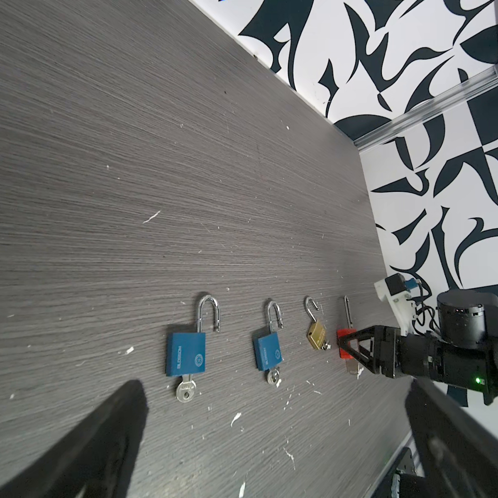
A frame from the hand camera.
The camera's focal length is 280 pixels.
Horizontally in the image, which side of the small brass padlock at <315, 334> is the gripper on?
Options: right | left
Answer: left
Straight-line from the fingertips, is the blue padlock at <265, 345> at most 47 cm away?
Options: Yes | No
Answer: Yes
